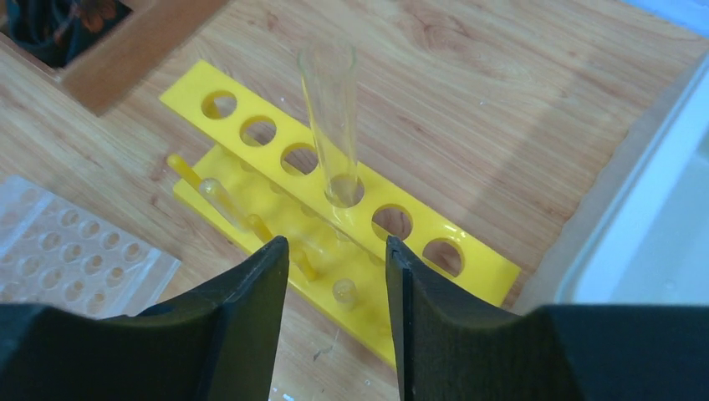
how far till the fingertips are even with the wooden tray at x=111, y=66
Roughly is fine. About 20cm along the axis.
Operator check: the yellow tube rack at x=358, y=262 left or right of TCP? right
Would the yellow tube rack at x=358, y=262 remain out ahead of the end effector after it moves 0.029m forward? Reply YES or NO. YES.
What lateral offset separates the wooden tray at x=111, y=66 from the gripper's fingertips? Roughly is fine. About 20cm left, I think.
